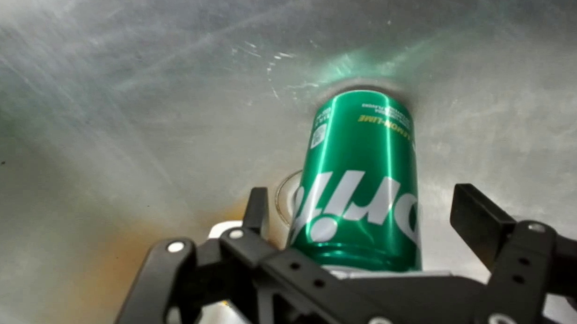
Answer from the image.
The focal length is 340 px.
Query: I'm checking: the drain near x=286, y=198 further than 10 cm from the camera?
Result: yes
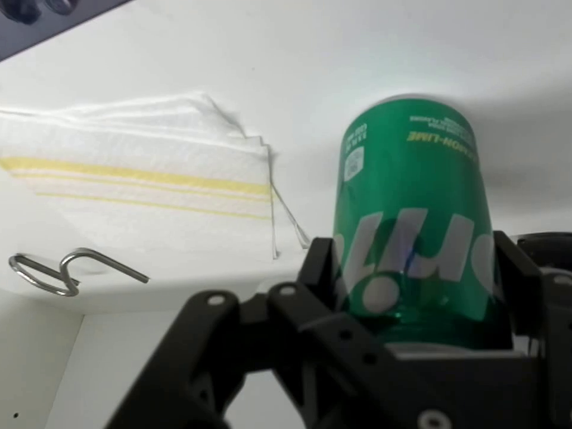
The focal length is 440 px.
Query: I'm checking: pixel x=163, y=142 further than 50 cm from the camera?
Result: no
